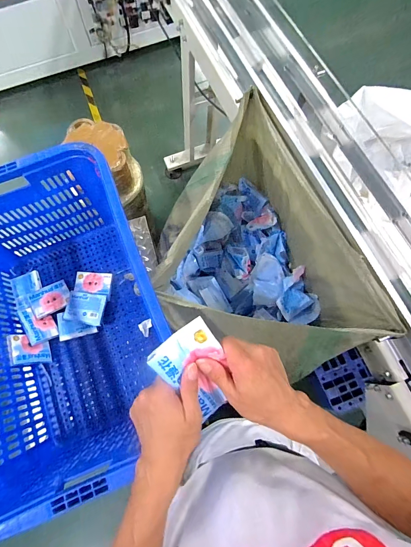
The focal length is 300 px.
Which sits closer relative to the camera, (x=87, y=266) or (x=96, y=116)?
(x=87, y=266)

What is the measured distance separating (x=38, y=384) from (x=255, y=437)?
0.730m

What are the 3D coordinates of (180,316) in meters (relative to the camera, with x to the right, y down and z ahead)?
(-0.064, 0.105, 0.739)

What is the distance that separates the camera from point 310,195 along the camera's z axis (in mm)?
648

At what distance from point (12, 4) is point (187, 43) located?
1.565 meters

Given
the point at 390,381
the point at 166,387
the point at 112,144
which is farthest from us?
the point at 112,144

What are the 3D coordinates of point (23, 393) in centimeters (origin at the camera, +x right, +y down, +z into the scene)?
(-54.4, 35.6, 85.9)

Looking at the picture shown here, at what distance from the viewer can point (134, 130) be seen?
8.554 feet

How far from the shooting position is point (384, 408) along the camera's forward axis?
700mm

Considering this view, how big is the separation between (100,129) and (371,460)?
3.666 ft

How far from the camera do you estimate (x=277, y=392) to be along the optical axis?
1.233ft

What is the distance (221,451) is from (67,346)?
63.7 cm

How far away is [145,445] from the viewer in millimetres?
373

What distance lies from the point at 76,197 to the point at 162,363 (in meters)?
0.716

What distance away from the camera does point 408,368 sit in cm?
64.5

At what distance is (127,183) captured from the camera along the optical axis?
1.045 meters

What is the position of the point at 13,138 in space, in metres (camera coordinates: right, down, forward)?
(-1.573, -1.112, 2.259)

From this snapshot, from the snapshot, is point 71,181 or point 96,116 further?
point 96,116

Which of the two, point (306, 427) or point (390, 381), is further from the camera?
point (390, 381)

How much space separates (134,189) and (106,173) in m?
0.438

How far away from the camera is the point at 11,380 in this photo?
0.815 metres

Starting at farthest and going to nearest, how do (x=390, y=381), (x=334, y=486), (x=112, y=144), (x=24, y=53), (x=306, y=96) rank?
(x=24, y=53), (x=112, y=144), (x=306, y=96), (x=390, y=381), (x=334, y=486)

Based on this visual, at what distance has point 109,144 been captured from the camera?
101.1 cm
